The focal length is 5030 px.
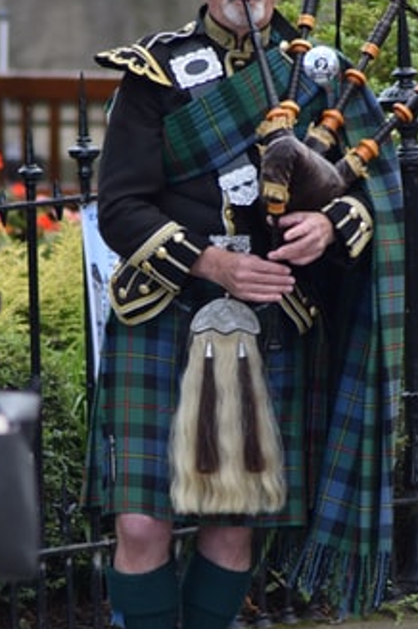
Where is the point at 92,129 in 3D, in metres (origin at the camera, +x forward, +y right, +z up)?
(23.95, -0.55, 0.88)

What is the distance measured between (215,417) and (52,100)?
37.3 ft

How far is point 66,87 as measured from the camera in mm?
22063

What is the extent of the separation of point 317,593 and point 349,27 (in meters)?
2.10

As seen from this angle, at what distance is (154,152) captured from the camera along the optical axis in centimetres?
1112

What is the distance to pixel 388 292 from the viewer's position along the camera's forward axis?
1139 centimetres

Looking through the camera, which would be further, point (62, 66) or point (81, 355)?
point (62, 66)

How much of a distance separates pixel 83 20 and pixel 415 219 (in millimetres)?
11194

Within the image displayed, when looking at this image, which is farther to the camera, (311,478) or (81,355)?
(81,355)

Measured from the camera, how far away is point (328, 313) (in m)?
11.7

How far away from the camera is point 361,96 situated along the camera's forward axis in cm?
1138

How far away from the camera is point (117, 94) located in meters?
11.2

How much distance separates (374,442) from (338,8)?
1.23 m

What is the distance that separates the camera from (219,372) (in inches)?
434

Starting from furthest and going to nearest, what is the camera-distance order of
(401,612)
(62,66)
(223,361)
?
(62,66) → (401,612) → (223,361)

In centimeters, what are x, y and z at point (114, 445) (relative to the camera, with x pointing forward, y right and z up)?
(1138, -21, -30)

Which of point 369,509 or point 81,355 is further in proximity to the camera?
point 81,355

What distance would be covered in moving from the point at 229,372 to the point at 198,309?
233 millimetres

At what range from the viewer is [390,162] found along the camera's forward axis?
11.4 meters

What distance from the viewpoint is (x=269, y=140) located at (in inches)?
428

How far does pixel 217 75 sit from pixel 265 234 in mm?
372

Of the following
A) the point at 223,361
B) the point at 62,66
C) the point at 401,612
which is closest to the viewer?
the point at 223,361

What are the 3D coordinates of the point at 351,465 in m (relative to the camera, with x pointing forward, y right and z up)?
(11.54, 0.33, -0.35)
